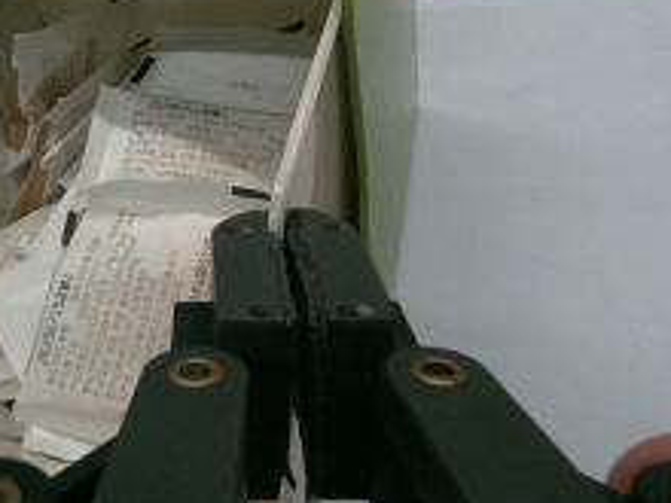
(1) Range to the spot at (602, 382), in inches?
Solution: Its depth is about 8.0in.
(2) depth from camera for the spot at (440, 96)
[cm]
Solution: 30.5cm or so.
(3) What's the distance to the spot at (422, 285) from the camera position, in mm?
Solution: 234mm.
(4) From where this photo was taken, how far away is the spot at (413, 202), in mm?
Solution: 261mm from the camera.
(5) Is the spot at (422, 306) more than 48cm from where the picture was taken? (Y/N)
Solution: N
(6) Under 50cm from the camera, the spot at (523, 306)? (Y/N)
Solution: Y
